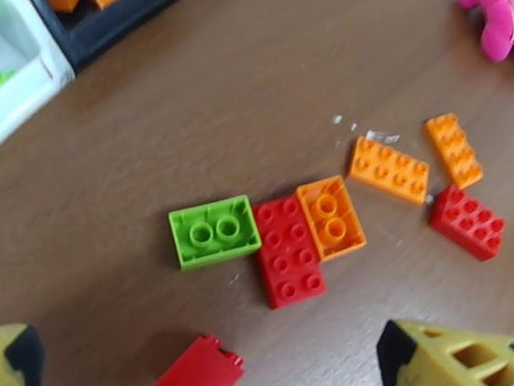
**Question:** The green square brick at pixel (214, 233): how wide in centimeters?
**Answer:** roughly 4.8 centimetres

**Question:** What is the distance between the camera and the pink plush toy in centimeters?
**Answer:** roughly 29.0 centimetres

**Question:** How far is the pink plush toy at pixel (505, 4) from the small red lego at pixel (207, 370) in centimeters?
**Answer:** roughly 44.6 centimetres

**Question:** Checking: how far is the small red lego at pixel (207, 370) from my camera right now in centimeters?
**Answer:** roughly 18.2 centimetres

